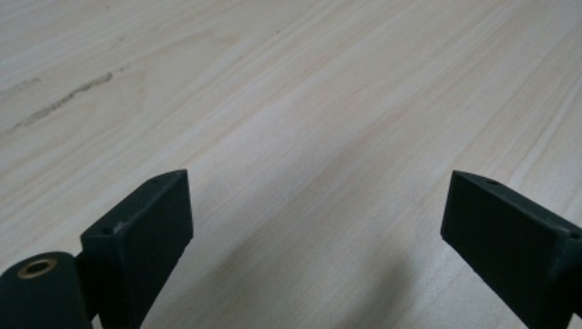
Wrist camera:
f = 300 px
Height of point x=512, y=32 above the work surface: 0.000 metres.
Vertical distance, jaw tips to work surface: 0.019 metres.
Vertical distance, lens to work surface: 0.124 metres.
